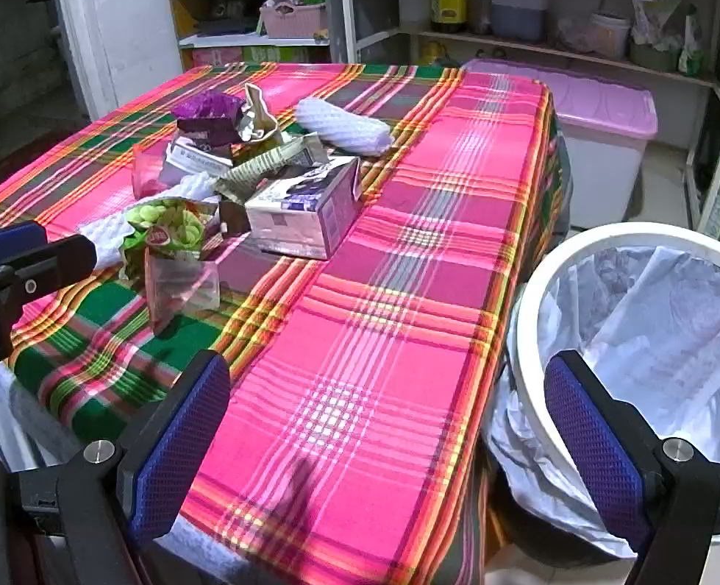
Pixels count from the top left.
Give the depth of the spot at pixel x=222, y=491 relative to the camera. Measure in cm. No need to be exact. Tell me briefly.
Approximately 17 centimeters.
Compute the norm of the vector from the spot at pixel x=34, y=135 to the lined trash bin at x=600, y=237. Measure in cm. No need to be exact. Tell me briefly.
299 centimeters
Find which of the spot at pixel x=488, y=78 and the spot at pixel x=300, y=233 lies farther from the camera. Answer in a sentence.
The spot at pixel x=488, y=78 is the more distant one.
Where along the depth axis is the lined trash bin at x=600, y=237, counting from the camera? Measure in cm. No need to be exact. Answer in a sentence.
I'd estimate 30 centimeters.
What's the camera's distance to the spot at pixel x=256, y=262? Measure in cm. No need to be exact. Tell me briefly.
Roughly 28 centimeters from the viewpoint.
